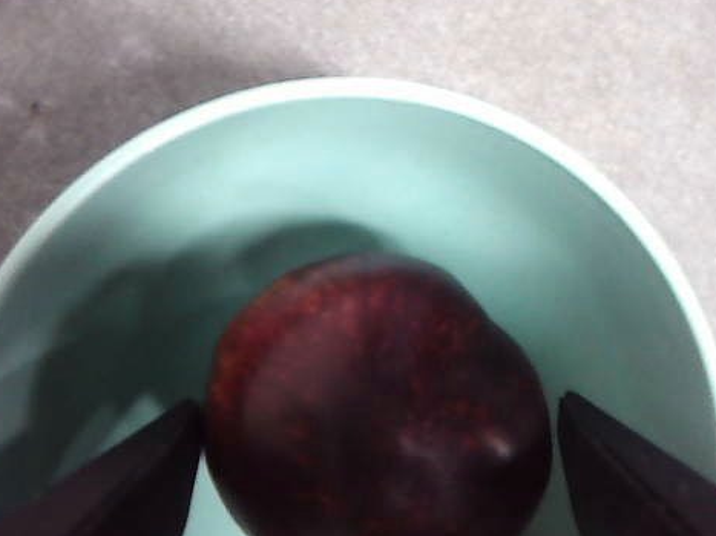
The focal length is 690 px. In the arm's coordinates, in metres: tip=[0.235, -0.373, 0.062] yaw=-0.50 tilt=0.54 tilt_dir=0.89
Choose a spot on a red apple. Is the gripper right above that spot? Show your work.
Red apple: at (379, 443)
Where the gripper would land: (388, 415)
Gap right in the picture ≈ -0.004 m
Gap up in the picture ≈ -0.002 m
Picture right, in the arm's axes = (cos(yaw), sin(yaw)) = (cos(-0.50), sin(-0.50)) = (0.878, -0.479)
Picture up, in the arm's axes = (-sin(yaw), cos(yaw)) = (0.479, 0.878)
Move = gap right · picture right + gap up · picture up = -0.004 · (0.878, -0.479) + (-0.002) · (0.479, 0.878) = (-0.004, 0.000) m
New position = tip + move = (0.235, -0.373) + (-0.004, 0.000) = (0.231, -0.373) m
Distance to move = √((-0.004)² + 0.000²) = 0.004 m
Lined up (within 0.02 m)? 0.004 < 0.02, so yes
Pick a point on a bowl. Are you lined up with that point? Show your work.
Bowl: at (97, 323)
Where the gripper would land: (388, 415)
Gap right in the picture ≈ -0.053 m
Gap up in the picture ≈ 0.017 m
Picture right, in the arm's axes = (cos(yaw), sin(yaw)) = (cos(-0.50), sin(-0.50)) = (0.878, -0.479)
Picture up, in the arm's axes = (-sin(yaw), cos(yaw)) = (0.479, 0.878)
Move = gap right · picture right + gap up · picture up = -0.053 · (0.878, -0.479) + 0.017 · (0.479, 0.878) = (-0.038, 0.040) m
New position = tip + move = (0.235, -0.373) + (-0.038, 0.040) = (0.197, -0.333) m
Distance to move = √((-0.038)² + 0.040²) = 0.055 m
Lined up (within 0.02 m)? 0.055 ≥ 0.02, so no
